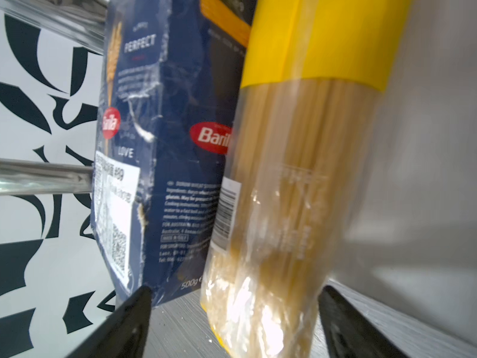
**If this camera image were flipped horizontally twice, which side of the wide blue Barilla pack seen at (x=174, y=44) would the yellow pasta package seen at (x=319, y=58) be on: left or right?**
Right

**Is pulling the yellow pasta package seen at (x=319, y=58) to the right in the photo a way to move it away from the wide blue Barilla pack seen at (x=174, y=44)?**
Yes

